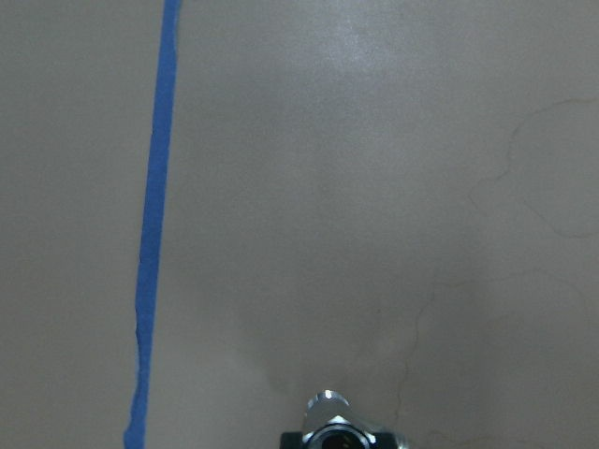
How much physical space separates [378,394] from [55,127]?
208mm

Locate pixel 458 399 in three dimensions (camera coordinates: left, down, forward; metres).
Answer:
(-0.073, 0.082, 0.198)

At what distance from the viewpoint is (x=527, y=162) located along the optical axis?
8.46 inches

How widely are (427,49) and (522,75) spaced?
5.1 centimetres

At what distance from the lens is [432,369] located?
201 millimetres

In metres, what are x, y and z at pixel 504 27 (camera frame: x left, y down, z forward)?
(-0.108, -0.103, 0.226)

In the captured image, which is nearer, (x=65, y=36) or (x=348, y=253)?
(x=348, y=253)

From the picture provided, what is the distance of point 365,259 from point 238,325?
0.069 m

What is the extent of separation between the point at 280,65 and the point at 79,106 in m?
0.107

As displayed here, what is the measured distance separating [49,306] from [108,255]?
3.7 cm

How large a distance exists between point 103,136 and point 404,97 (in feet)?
0.510

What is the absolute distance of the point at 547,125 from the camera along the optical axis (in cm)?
21.8

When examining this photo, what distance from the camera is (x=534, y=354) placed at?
0.201 m

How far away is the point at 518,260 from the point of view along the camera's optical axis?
0.682ft

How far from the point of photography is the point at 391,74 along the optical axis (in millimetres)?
223

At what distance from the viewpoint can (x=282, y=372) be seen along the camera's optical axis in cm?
20.2

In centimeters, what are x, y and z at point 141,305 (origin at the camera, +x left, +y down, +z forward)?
(7.6, 4.0, 20.7)

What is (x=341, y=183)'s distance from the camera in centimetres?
21.5

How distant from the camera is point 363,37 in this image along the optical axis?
0.743ft
